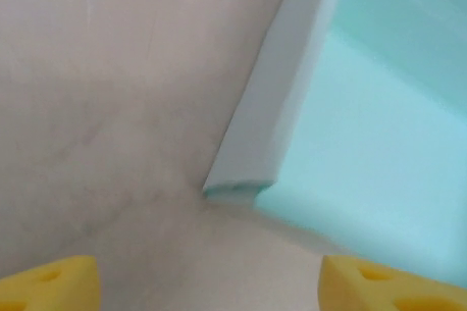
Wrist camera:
Compute the distance along the gripper's forward axis from the finger tips to the paper box at pixel 374,155. Reply in plain English.

Around 91 mm forward.

How far is the paper box at pixel 374,155 displaced sideways from the gripper fingers? Reply in plain English.

From here, 78 mm right.

